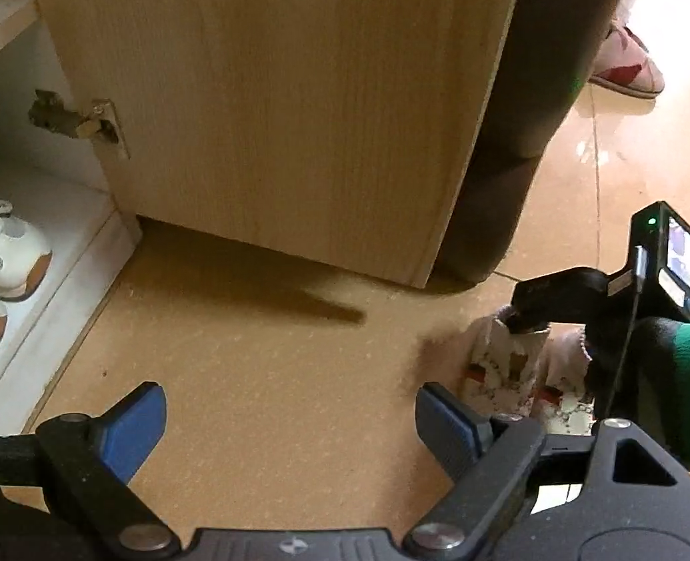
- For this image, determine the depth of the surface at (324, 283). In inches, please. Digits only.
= 19.7
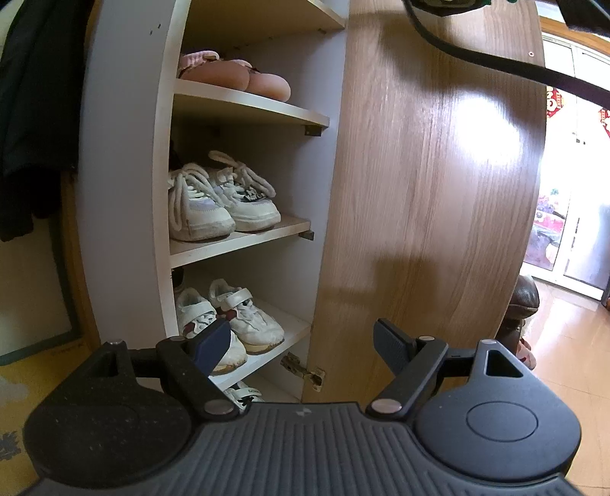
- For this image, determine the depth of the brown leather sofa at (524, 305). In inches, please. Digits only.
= 12.7
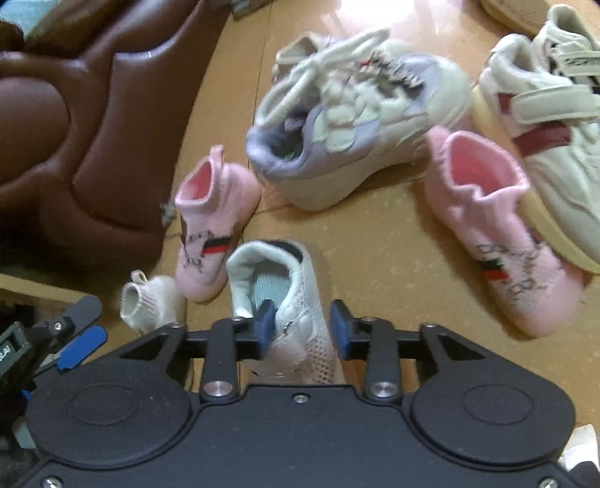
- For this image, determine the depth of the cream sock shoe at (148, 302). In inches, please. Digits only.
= 9.6
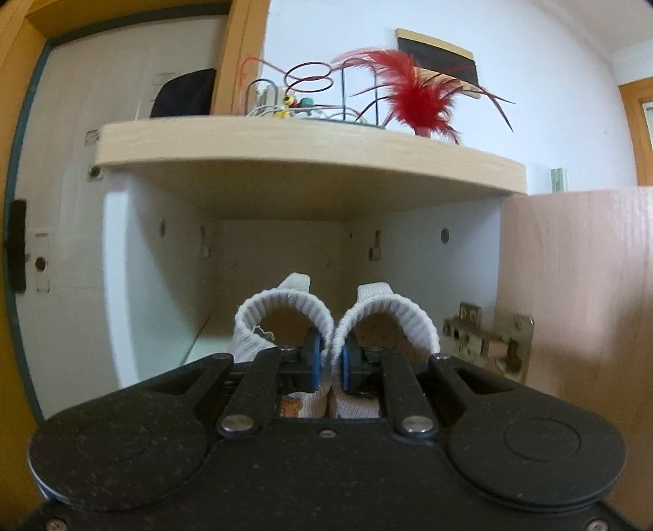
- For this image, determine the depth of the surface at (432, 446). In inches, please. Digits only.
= 1.9
